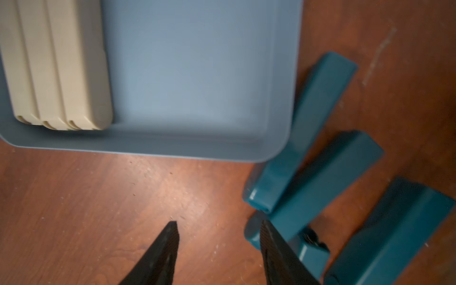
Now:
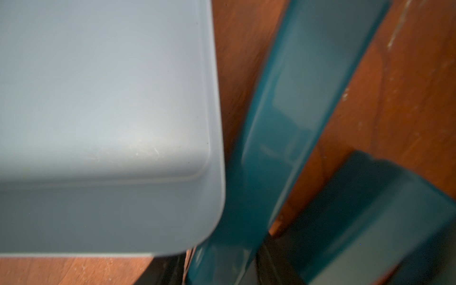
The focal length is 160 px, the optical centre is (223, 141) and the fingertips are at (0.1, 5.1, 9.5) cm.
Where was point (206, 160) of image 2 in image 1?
[261, 133]
